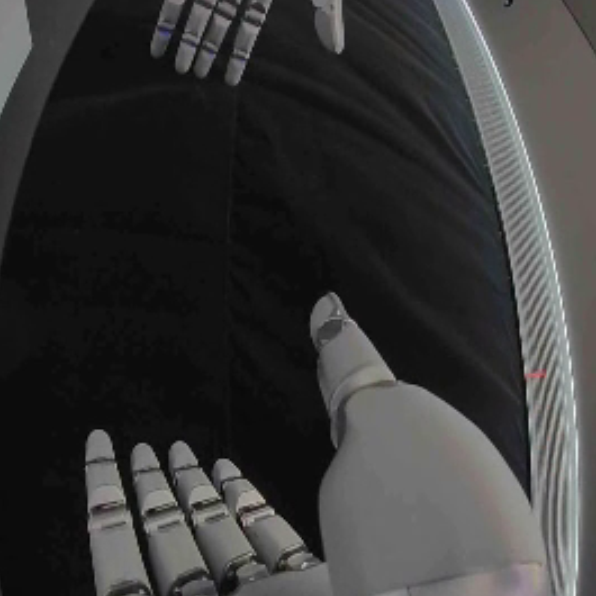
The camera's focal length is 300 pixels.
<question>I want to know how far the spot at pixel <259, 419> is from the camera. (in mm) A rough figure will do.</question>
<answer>562</answer>
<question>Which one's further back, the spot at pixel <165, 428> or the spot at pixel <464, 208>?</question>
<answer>spot at pixel <464, 208></answer>
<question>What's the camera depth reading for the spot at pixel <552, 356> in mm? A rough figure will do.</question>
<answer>938</answer>
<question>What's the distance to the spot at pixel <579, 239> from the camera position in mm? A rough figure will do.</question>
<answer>962</answer>
